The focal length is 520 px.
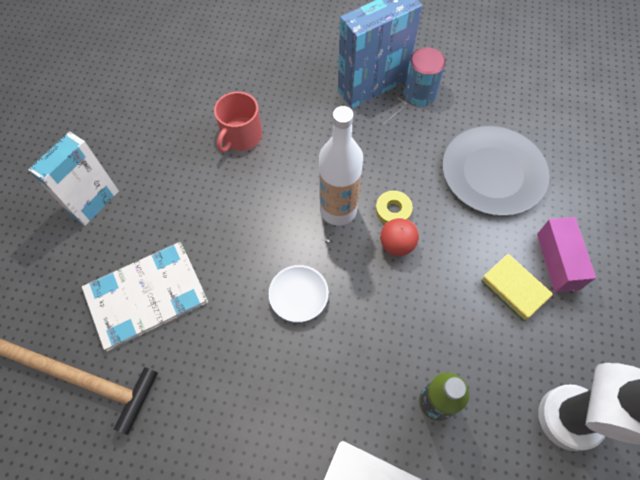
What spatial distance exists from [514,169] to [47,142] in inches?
39.82

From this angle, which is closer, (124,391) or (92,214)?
(124,391)

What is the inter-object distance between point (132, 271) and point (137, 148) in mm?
297

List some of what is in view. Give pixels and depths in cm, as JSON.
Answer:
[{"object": "bowl", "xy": [298, 293], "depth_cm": 99.3}, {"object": "box", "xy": [376, 48], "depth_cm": 105.7}]

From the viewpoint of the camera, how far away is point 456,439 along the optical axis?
88.4 centimetres

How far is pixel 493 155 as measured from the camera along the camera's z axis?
112.3 cm

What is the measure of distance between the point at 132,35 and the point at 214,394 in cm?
89.8

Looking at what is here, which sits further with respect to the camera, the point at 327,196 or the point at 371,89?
the point at 371,89

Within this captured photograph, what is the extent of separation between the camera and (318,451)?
87.8 cm

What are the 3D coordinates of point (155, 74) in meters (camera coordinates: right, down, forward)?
(-0.386, -0.389, 1.233)

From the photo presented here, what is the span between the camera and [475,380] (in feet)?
3.036

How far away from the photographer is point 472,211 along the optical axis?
3.510 feet

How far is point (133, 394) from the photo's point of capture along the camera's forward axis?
895mm

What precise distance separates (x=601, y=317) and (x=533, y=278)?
14.3 cm

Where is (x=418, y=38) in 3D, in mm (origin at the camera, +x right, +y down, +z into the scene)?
(239, -489, 1275)

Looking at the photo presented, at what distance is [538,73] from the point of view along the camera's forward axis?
1225 millimetres

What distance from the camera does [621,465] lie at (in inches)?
34.05

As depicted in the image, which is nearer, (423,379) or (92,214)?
(423,379)
